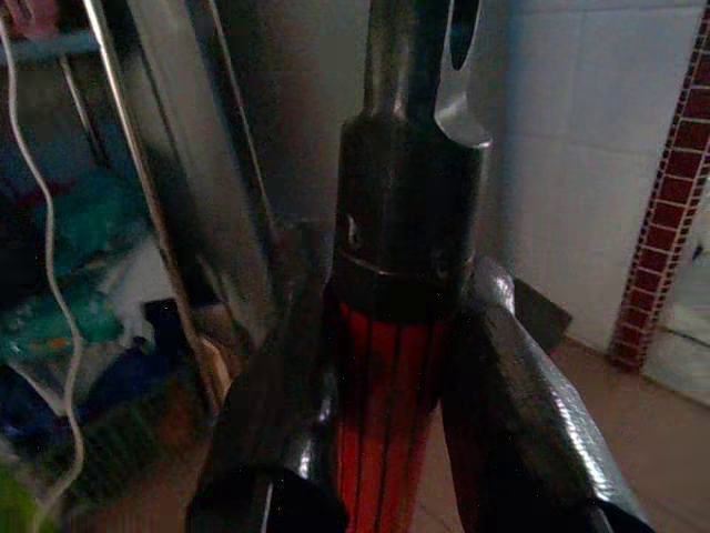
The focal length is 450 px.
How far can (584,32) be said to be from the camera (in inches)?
30.40

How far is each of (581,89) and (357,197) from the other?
902 millimetres

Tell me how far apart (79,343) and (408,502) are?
2.079ft

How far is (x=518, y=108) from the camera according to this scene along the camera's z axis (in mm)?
909

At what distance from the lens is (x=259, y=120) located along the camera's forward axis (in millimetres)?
531

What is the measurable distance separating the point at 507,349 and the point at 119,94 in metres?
0.70

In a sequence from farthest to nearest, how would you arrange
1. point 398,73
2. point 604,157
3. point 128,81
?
point 604,157 > point 128,81 > point 398,73

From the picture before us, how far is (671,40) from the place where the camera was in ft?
2.26

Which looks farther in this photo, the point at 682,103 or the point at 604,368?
the point at 604,368

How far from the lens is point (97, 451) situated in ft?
2.42

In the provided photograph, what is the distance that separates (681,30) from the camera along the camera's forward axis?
675 millimetres

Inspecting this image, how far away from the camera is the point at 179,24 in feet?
1.62

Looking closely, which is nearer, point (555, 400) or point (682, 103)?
point (555, 400)

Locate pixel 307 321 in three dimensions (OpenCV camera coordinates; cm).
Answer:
(-0.7, 0.8, 6.7)

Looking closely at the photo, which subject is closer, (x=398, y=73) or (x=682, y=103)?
(x=398, y=73)

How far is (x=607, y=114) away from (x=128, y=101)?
2.563ft

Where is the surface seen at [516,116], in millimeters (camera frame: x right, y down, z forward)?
(322, -303, 917)

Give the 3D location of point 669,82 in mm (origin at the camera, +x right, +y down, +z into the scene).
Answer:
(491, -287, 710)

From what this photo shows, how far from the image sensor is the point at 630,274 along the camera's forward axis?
869mm

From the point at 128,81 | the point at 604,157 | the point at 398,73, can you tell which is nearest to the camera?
the point at 398,73

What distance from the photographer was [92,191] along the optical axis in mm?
772

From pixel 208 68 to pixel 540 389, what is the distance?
52.9cm

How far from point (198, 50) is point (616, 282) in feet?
2.77
